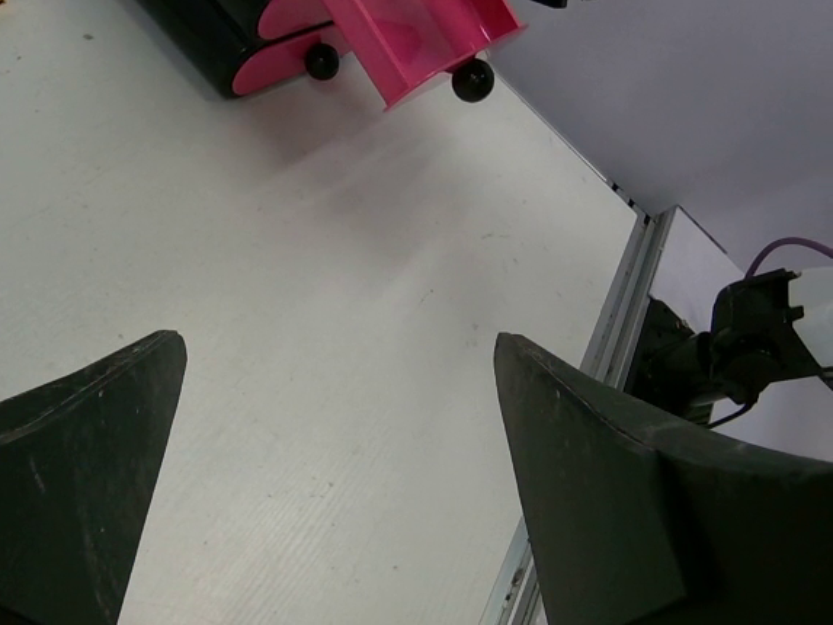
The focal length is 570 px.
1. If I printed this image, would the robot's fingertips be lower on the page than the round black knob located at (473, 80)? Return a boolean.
true
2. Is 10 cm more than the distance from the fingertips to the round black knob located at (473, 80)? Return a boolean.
false
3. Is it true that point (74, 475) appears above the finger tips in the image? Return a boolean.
false
